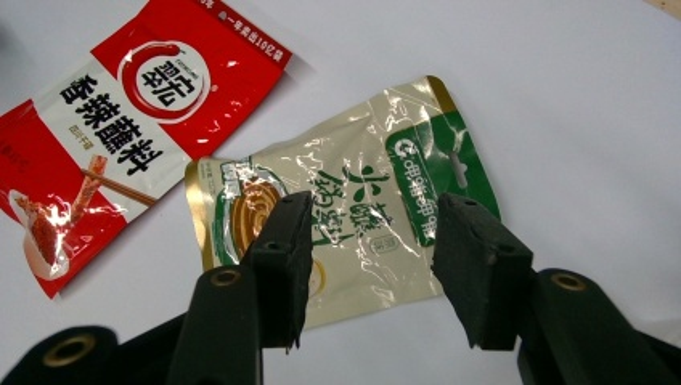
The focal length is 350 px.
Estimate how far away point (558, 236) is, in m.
0.197
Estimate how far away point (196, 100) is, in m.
0.258
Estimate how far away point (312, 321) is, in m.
0.198
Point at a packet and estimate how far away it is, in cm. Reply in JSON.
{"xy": [362, 217], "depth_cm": 20.7}
